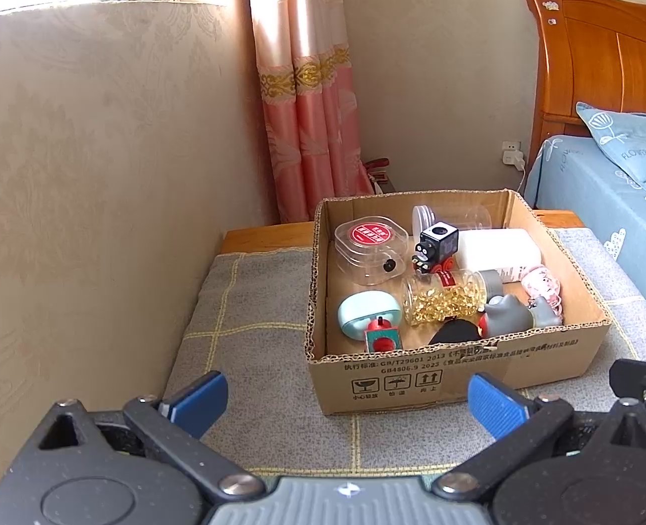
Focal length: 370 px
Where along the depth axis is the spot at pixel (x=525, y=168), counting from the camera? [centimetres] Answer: 135.5 centimeters
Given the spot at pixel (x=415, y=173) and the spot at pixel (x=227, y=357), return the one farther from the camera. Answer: the spot at pixel (x=415, y=173)
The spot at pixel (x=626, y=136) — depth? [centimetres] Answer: 90.8 centimeters
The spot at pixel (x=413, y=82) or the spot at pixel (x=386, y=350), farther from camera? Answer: the spot at pixel (x=413, y=82)
